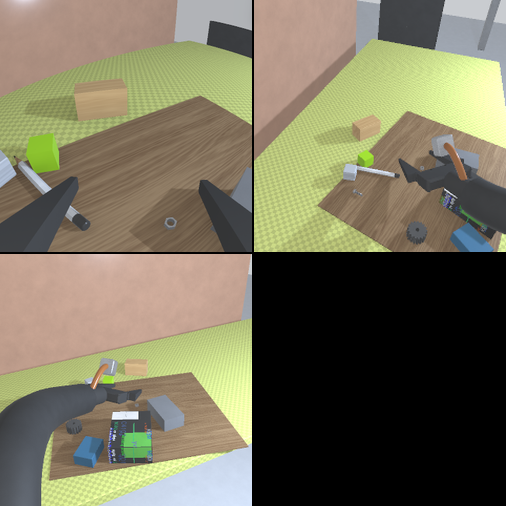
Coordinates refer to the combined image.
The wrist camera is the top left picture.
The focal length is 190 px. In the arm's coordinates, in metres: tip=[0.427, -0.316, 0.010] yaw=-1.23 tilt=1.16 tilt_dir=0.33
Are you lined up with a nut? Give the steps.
Nut: pixel (172, 221)
Where the gripper would land, going straight down: (136, 220)
Error right in the image ~ 0.031 m
Error up in the image ~ -0.002 m
Image right, in the arm's axes = (cos(yaw), sin(yaw)) = (cos(-1.23), sin(-1.23)) = (0.334, -0.942)
Image up, in the arm's axes = (-sin(yaw), cos(yaw)) = (0.942, 0.334)
Move = error right * image right + error up * image up = 0.031 * (0.334, -0.942) + (-0.002) * (0.942, 0.334) = (0.008, -0.030) m
New position = tip + move = (0.427, -0.316) + (0.008, -0.030) = (0.435, -0.346) m
Length of the move = sqrt(0.008**2 + (-0.030)**2) = 0.031 m
Lined up (within 0.02 m)? 0.031 >= 0.02, so no
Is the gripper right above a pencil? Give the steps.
Pencil: pixel (44, 188)
Where the gripper would land, going straight down: (136, 220)
Error right in the image ~ -0.089 m
Error up in the image ~ 0.020 m
Image right, in the arm's axes = (cos(yaw), sin(yaw)) = (cos(-1.23), sin(-1.23)) = (0.334, -0.942)
Image up, in the arm's axes = (-sin(yaw), cos(yaw)) = (0.942, 0.334)
Move = error right * image right + error up * image up = -0.089 * (0.334, -0.942) + 0.020 * (0.942, 0.334) = (-0.011, 0.091) m
New position = tip + move = (0.427, -0.316) + (-0.011, 0.091) = (0.416, -0.225) m
Length of the move = sqrt((-0.011)**2 + 0.091**2) = 0.092 m
Lined up (within 0.02 m)? 0.092 >= 0.02, so no
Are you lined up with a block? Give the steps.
Block: pixel (43, 153)
Where the gripper would land, going straight down: (136, 220)
Error right in the image ~ -0.096 m
Error up in the image ~ 0.050 m
Image right, in the arm's axes = (cos(yaw), sin(yaw)) = (cos(-1.23), sin(-1.23)) = (0.334, -0.942)
Image up, in the arm's axes = (-sin(yaw), cos(yaw)) = (0.942, 0.334)
Move = error right * image right + error up * image up = -0.096 * (0.334, -0.942) + 0.050 * (0.942, 0.334) = (0.015, 0.107) m
New position = tip + move = (0.427, -0.316) + (0.015, 0.107) = (0.442, -0.209) m
Length of the move = sqrt(0.015**2 + 0.107**2) = 0.108 m
Lined up (within 0.02 m)? 0.108 >= 0.02, so no
